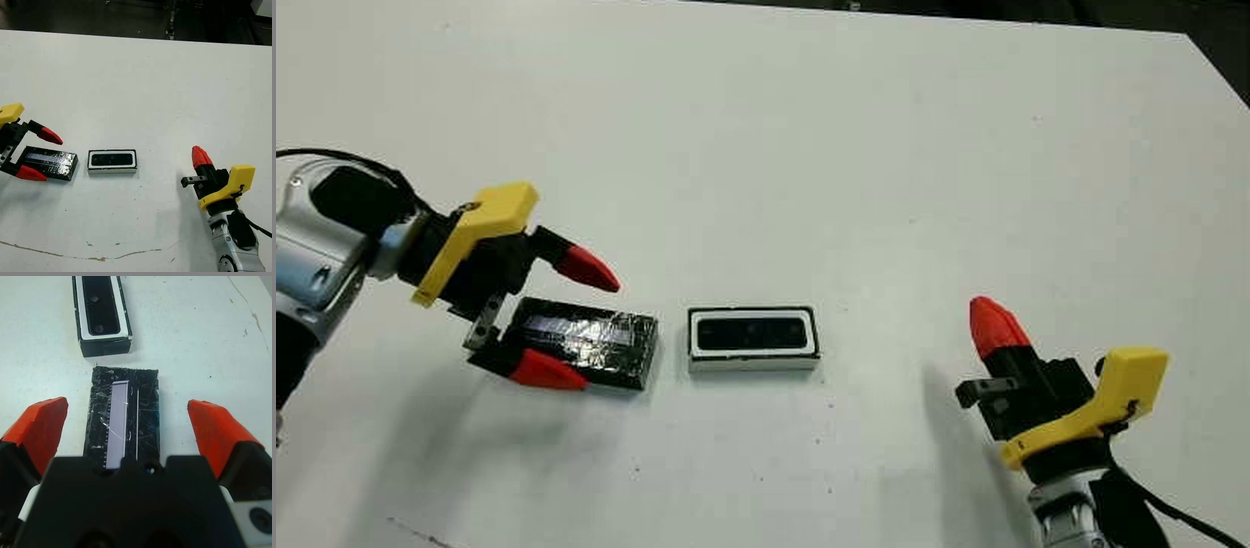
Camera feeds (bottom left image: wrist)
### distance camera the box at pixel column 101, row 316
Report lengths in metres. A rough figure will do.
0.17 metres

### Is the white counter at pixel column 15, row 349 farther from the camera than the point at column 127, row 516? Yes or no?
Yes

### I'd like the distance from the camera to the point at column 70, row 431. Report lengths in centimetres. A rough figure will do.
15 centimetres

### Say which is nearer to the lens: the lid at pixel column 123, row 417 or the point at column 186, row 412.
The lid at pixel column 123, row 417

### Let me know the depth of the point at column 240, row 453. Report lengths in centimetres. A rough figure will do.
7 centimetres

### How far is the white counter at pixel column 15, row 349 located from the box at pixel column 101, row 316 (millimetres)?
97 millimetres

